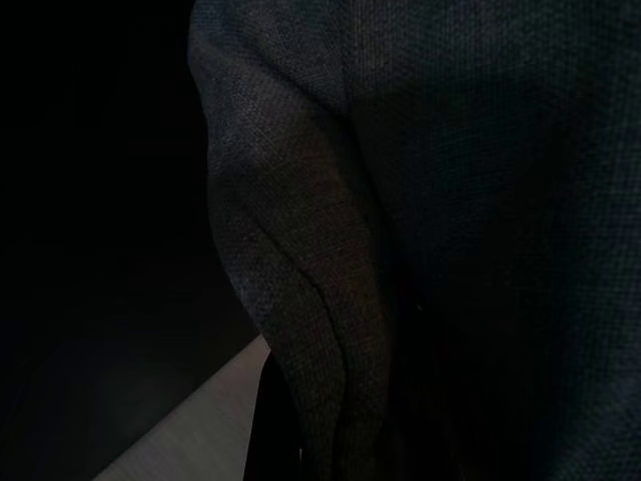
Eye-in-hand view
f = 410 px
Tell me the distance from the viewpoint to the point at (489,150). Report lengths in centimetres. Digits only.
6.5

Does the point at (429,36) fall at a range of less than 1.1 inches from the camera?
no

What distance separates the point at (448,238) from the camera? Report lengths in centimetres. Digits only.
7.3

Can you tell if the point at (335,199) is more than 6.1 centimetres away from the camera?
yes

